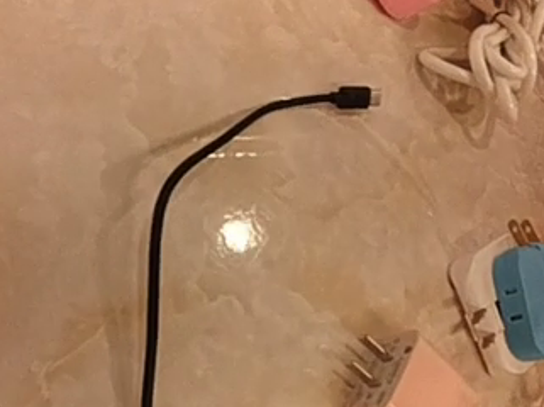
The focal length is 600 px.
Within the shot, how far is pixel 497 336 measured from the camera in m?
0.265

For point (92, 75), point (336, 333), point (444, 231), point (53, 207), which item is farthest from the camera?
point (444, 231)

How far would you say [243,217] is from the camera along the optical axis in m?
0.229

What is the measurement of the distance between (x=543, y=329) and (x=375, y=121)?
0.421ft

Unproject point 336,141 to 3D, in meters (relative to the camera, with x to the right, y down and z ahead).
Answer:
(0.029, -0.028, 0.269)

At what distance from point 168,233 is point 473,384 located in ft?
0.540

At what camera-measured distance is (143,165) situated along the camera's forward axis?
0.213m

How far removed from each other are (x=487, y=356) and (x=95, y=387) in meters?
0.187

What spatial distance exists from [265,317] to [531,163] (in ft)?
0.756

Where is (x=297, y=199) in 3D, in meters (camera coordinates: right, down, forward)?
(0.010, -0.002, 0.246)

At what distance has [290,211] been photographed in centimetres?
24.2

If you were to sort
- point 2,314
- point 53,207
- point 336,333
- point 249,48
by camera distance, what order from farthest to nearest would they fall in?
point 249,48, point 336,333, point 53,207, point 2,314

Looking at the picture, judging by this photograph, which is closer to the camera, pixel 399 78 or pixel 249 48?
pixel 249 48

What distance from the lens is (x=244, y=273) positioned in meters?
0.221

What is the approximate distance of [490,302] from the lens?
0.269m

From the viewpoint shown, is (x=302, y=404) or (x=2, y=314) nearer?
(x=2, y=314)

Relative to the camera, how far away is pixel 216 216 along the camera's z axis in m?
0.223

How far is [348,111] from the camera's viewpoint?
28.0cm

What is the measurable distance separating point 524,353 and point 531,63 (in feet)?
0.539

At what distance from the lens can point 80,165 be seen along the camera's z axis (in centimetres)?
20.0

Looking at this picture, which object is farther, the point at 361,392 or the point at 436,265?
the point at 436,265

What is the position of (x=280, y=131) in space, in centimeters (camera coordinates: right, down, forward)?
(0.4, -3.1, 25.3)
